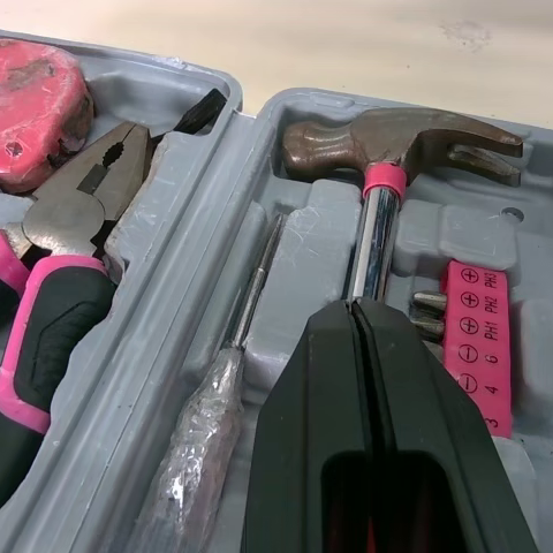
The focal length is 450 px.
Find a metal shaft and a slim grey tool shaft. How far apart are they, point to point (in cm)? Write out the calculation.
Metal shaft: at (376, 236), depth ≈ 12.9 cm
Slim grey tool shaft: at (257, 281), depth ≈ 12.3 cm
Gap across the image ≈ 3.5 cm
Depth gap = 12.9 - 12.3 = 0.6 cm
Total distance = sqrt(gap across the image^2 + depth gap^2) = sqrt(3.5^2 + 0.6^2) = 3.6 cm
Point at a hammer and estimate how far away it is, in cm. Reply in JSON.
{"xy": [391, 144], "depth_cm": 14.5}
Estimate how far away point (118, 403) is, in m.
0.099
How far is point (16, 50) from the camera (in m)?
0.166
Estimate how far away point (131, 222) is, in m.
0.131
